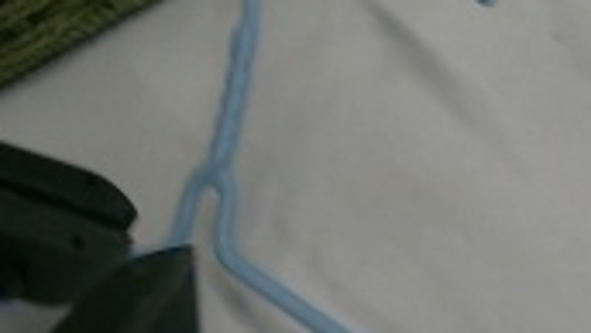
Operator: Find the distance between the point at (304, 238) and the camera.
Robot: approximately 18.3 centimetres
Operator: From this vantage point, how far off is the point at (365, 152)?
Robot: approximately 19.2 centimetres
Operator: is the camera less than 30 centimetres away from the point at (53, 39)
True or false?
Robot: true
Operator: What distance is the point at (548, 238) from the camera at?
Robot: approximately 16.5 centimetres
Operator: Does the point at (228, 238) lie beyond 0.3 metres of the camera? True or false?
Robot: false
